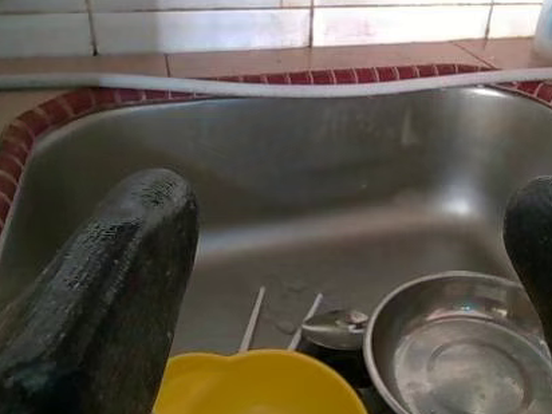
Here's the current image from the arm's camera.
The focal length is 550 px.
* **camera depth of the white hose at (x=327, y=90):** 17 inches
